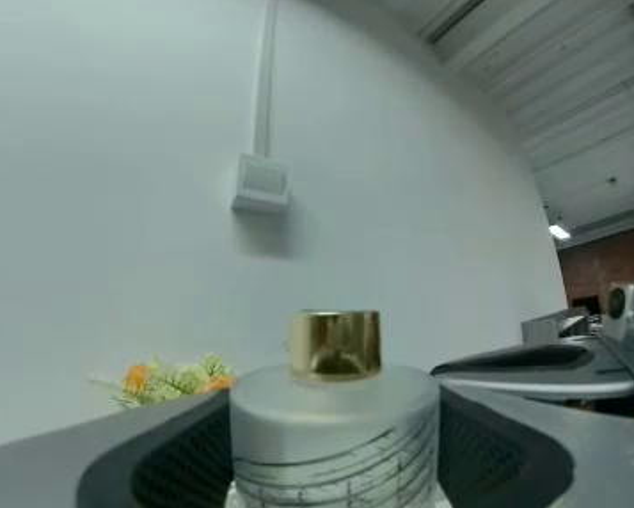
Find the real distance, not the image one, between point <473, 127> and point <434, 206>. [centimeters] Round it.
Roughly 69 cm.
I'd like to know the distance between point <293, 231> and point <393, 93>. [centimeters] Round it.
Roughly 63 cm.
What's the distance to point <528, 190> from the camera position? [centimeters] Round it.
Roughly 123 cm.
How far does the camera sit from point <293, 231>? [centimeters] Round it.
Roughly 47 cm.
